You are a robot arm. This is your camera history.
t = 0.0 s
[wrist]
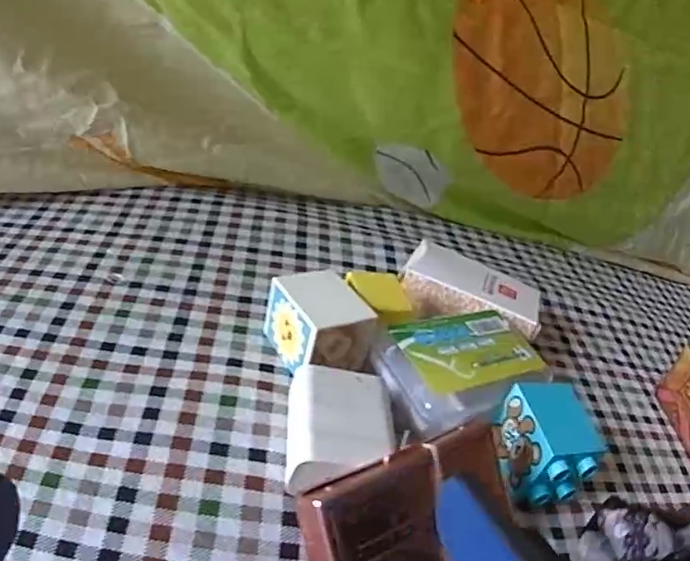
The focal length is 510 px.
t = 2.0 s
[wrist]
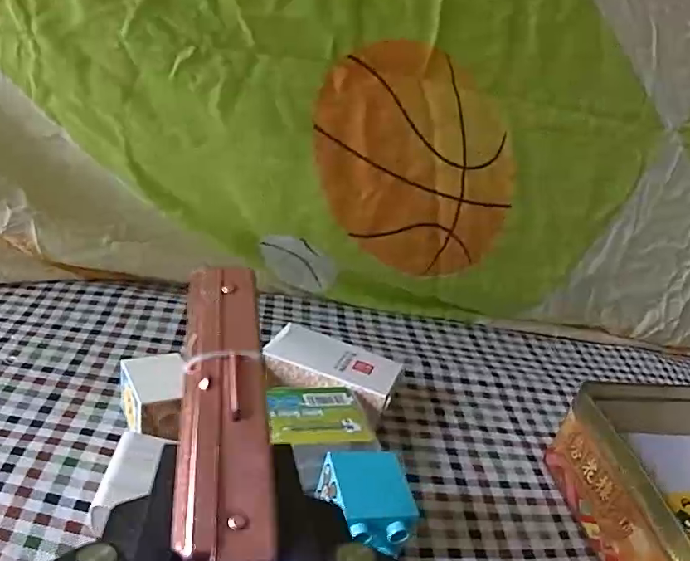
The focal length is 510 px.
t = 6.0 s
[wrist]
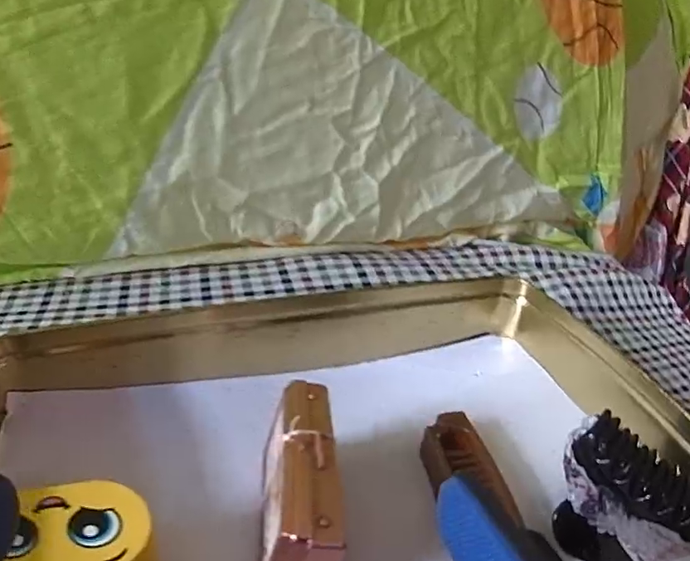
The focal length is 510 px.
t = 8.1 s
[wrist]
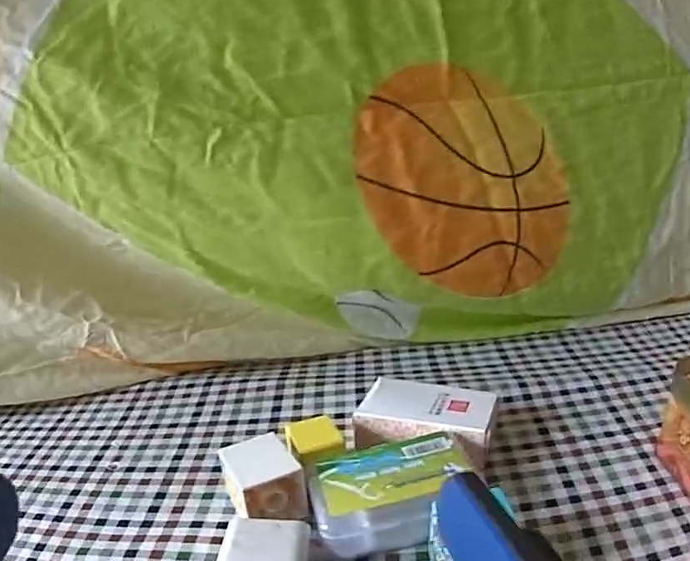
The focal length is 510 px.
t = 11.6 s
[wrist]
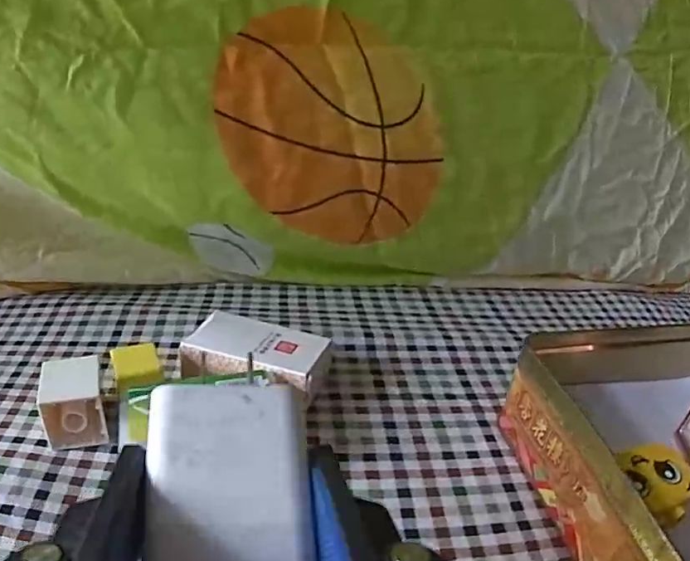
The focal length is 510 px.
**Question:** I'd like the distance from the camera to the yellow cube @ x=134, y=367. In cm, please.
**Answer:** 24.1 cm

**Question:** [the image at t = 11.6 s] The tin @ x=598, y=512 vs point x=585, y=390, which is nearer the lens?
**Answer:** the tin @ x=598, y=512

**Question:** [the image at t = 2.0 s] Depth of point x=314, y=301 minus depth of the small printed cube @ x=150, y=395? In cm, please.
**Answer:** 19.4 cm

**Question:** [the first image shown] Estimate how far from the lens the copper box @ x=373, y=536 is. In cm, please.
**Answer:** 13.0 cm

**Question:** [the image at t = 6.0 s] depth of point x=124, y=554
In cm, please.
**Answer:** 12.0 cm

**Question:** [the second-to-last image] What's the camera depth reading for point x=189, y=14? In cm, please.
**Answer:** 27.2 cm

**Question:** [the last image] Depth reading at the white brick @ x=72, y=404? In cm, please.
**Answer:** 20.7 cm

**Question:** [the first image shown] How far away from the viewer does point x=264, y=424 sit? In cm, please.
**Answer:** 18.8 cm

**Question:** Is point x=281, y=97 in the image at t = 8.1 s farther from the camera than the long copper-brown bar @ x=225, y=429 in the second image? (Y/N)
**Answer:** Y

